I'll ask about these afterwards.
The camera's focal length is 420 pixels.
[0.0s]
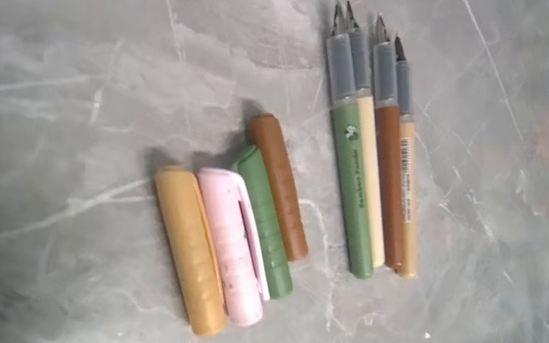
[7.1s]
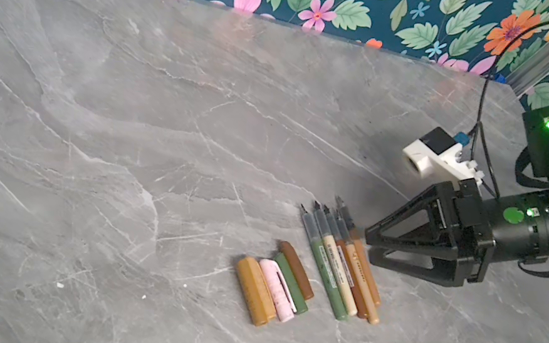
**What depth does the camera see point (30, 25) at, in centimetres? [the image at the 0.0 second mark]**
11.7

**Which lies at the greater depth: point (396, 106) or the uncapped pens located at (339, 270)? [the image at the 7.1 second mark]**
point (396, 106)

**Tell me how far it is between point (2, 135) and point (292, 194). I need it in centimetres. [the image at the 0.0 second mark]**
10.9

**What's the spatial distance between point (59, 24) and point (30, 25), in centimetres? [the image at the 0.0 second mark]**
0.9

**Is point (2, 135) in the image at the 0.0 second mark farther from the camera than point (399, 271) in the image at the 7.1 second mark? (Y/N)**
N

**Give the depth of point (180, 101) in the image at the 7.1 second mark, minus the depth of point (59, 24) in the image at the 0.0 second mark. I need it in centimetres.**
36.3

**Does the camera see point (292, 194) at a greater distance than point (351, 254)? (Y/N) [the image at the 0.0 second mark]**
N

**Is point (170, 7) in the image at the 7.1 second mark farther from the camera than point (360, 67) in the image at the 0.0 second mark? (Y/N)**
Y

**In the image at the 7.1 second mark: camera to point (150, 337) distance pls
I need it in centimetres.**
32.8

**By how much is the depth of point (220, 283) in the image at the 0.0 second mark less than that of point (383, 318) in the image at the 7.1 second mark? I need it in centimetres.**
30.6

